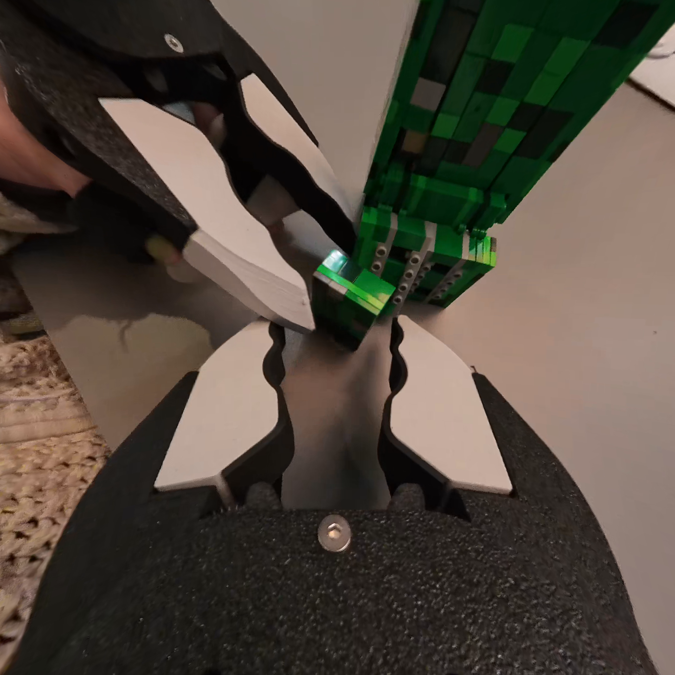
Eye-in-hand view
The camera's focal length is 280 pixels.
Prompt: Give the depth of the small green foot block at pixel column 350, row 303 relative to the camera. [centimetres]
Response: 12.0 centimeters.

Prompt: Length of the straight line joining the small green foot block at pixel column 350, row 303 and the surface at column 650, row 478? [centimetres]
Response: Somewhere around 19.0 centimeters.

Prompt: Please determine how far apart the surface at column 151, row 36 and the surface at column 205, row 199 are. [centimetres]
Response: 5.3 centimeters or so.

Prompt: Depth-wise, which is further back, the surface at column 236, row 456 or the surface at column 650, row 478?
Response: The surface at column 650, row 478 sits farther back.

